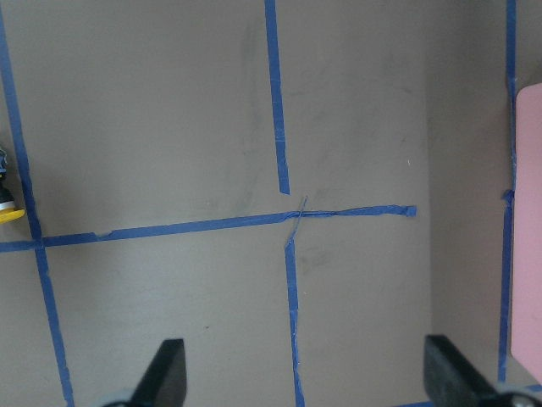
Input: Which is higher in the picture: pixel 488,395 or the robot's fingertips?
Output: the robot's fingertips
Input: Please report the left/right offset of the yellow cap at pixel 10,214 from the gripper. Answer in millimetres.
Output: left: 245
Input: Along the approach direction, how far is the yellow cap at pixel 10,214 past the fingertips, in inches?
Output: 7.4
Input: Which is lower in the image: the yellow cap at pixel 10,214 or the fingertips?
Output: the fingertips
